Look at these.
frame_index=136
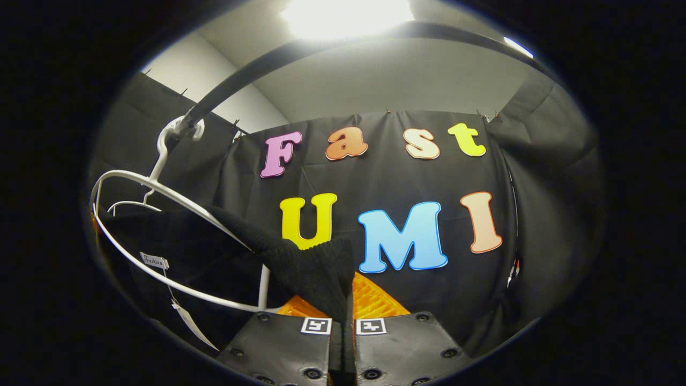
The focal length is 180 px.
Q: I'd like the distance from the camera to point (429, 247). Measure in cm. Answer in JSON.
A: {"result_cm": 55.4}
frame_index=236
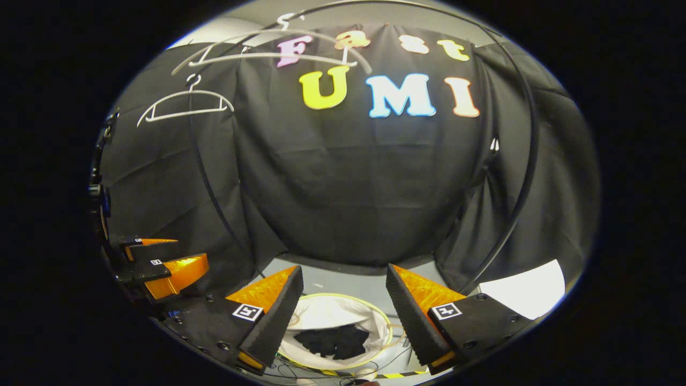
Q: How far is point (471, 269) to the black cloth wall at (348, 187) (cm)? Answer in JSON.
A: {"result_cm": 101.5}
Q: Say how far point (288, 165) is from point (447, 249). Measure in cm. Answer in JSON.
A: {"result_cm": 119.5}
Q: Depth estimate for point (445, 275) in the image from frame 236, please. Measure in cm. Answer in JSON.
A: {"result_cm": 97.4}
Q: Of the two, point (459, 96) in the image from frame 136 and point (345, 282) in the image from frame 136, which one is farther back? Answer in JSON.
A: {"result": "point (459, 96) in the image from frame 136"}
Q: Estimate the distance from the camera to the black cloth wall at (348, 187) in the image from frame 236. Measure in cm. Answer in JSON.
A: {"result_cm": 90.3}
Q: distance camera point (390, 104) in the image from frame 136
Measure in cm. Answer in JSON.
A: {"result_cm": 199.1}
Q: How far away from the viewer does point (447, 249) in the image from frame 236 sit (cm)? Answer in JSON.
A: {"result_cm": 98.2}
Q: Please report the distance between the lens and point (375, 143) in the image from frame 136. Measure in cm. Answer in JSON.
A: {"result_cm": 82.6}
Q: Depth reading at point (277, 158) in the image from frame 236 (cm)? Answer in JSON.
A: {"result_cm": 91.3}
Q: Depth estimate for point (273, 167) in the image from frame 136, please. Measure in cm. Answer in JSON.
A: {"result_cm": 92.0}
